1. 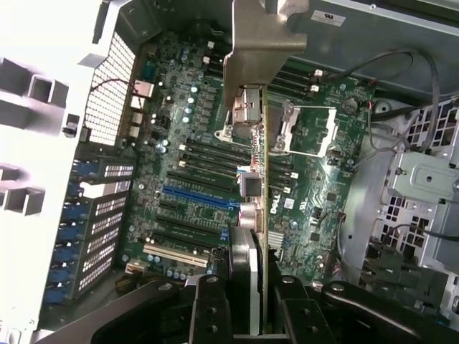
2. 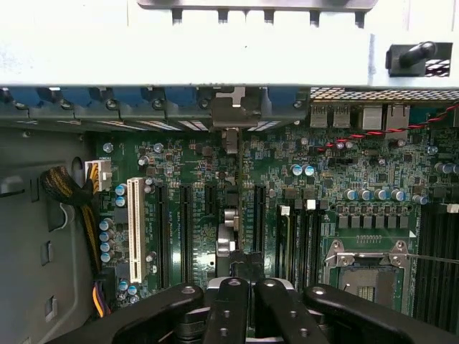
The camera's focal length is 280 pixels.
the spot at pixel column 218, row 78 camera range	3.2 inches
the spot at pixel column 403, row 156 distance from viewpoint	9.3 inches
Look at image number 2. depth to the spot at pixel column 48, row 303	7.3 inches
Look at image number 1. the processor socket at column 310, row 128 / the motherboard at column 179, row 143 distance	7.0 inches
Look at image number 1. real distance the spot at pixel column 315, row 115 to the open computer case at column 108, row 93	10.1 inches
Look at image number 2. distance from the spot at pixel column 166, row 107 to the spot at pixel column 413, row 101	6.8 inches
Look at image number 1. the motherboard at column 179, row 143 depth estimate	14.8 inches
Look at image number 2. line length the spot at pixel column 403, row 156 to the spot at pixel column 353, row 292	4.9 inches
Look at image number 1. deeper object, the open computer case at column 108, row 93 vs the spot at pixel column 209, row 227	the spot at pixel column 209, row 227
